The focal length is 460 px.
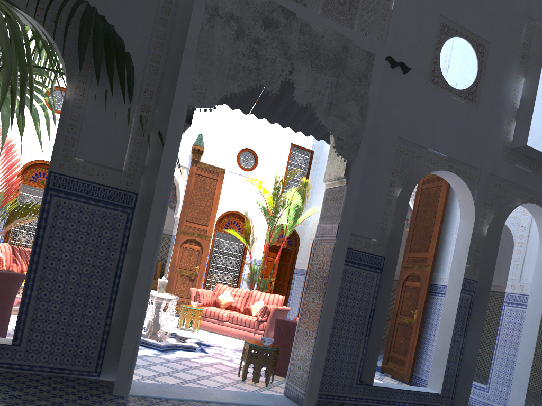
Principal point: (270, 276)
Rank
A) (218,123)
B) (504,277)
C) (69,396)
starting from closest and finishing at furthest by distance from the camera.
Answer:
(69,396) < (504,277) < (218,123)

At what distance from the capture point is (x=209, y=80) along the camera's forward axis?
255cm

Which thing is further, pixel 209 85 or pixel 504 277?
pixel 504 277

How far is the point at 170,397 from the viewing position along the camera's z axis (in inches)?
102

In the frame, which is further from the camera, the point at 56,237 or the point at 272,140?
the point at 272,140

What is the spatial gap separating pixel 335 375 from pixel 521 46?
3.13 m

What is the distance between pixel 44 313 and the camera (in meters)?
2.56

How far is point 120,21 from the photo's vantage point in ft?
8.54

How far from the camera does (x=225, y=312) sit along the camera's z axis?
254 inches

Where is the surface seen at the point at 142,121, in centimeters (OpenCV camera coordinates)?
(-75, -90, 270)

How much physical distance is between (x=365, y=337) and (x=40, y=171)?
547 centimetres

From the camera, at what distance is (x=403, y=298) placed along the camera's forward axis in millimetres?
5575

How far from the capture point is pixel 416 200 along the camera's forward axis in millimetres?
5704

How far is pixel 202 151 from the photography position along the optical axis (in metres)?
7.43

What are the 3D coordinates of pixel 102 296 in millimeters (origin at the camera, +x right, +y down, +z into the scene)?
(-971, 116, 2671)

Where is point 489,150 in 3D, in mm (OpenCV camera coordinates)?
(1784, -1025, 3789)

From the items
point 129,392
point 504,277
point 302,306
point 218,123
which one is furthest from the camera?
point 218,123

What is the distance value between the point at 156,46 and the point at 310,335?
1985 millimetres

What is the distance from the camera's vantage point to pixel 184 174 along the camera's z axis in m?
7.42

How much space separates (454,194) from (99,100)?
159 inches

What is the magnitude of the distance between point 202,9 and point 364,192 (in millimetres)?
1572

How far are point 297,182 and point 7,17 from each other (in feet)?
29.3
